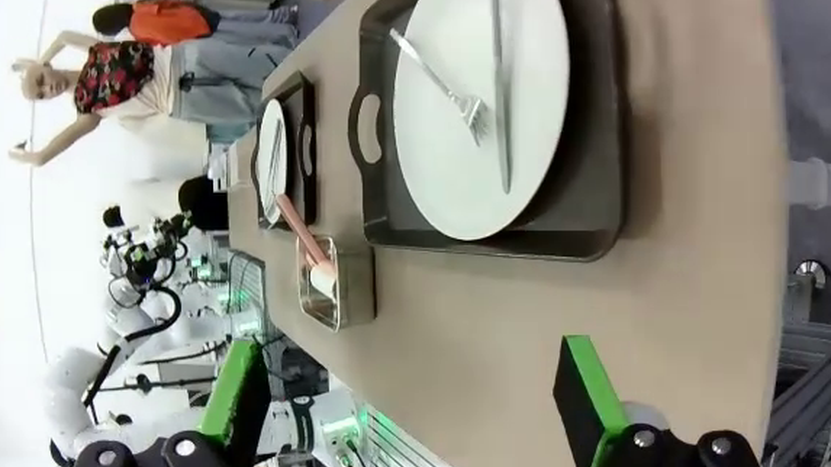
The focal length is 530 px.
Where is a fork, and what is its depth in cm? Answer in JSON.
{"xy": [472, 108], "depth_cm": 45.5}
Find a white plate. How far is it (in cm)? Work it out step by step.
Location: (271, 122)
Edge pixels: (271, 100), (271, 224)
Apparent size = 224 − 100 = 124 px
True size ≈ 27.0 cm
Distance from the camera = focal length × true size ÷ apparent size = 530 × 27.0 ÷ 124 = 115.4 cm
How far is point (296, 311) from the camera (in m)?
1.026
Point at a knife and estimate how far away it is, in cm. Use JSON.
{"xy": [501, 84], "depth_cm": 41.2}
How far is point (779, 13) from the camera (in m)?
0.926
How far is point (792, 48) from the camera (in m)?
0.913
